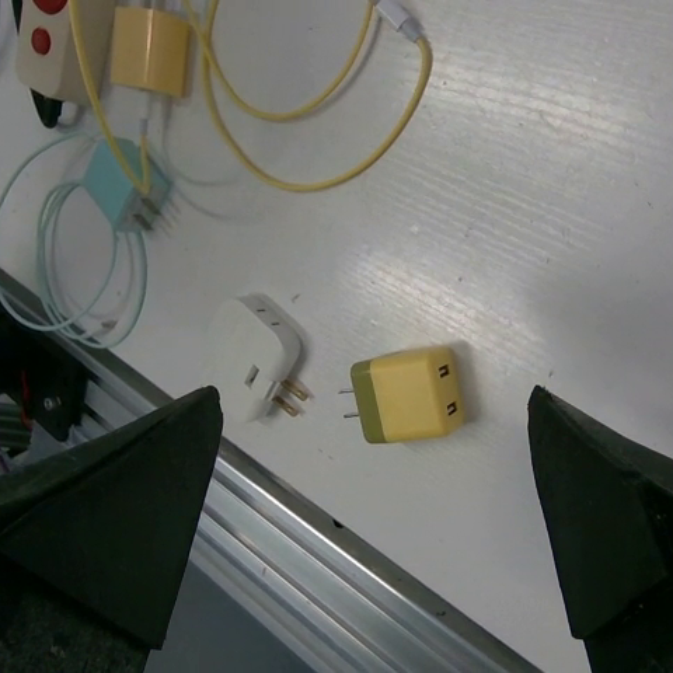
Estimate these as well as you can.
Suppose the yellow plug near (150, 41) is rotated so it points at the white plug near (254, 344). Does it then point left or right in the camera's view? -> Right
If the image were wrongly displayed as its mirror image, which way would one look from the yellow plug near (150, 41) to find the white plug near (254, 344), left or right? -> Left
